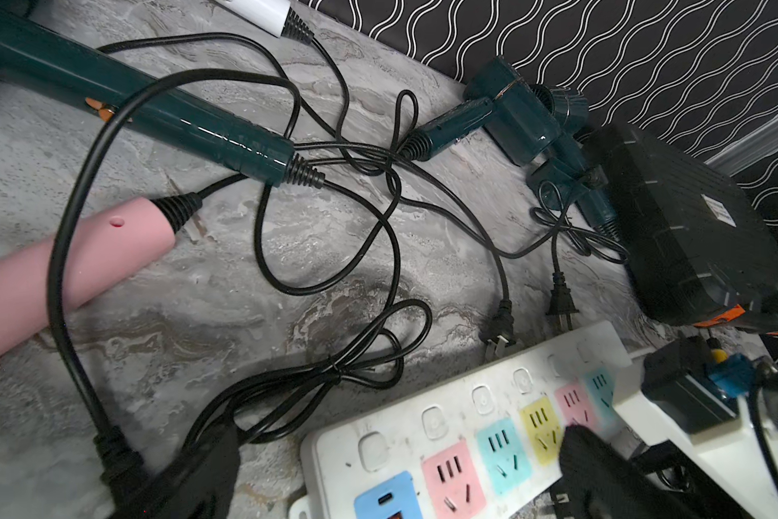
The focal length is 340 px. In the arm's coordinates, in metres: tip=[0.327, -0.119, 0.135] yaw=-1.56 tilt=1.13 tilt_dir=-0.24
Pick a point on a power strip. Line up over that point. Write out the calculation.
Power strip: pixel (420, 473)
Going straight down, the gripper lands at: (292, 474)
Error right in the picture ≈ 0.062 m
Error up in the picture ≈ 0.000 m
Picture right, in the arm's axes = (cos(yaw), sin(yaw)) = (cos(-1.56), sin(-1.56)) = (0.011, -1.000)
Picture up, in the arm's axes = (-sin(yaw), cos(yaw)) = (1.000, 0.011)
Move = error right * picture right + error up * picture up = 0.062 * (0.011, -1.000) + 0.000 * (1.000, 0.011) = (0.001, -0.062) m
New position = tip + move = (0.327, -0.119) + (0.001, -0.062) = (0.328, -0.181) m
Length of the move = sqrt(0.001^2 + (-0.062)^2) = 0.062 m
Lined up to begin with (within 0.02 m)? 0.062 >= 0.02, so no
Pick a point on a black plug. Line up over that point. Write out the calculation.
Black plug: pixel (560, 313)
Going straight down, the gripper lands at: (292, 474)
Error right in the picture ≈ 0.230 m
Error up in the picture ≈ 0.131 m
Picture right, in the arm's axes = (cos(yaw), sin(yaw)) = (cos(-1.56), sin(-1.56)) = (0.011, -1.000)
Picture up, in the arm's axes = (-sin(yaw), cos(yaw)) = (1.000, 0.011)
Move = error right * picture right + error up * picture up = 0.230 * (0.011, -1.000) + 0.131 * (1.000, 0.011) = (0.134, -0.229) m
New position = tip + move = (0.327, -0.119) + (0.134, -0.229) = (0.461, -0.348) m
Length of the move = sqrt(0.134^2 + (-0.229)^2) = 0.265 m
Lined up to begin with (within 0.02 m)? 0.265 >= 0.02, so no
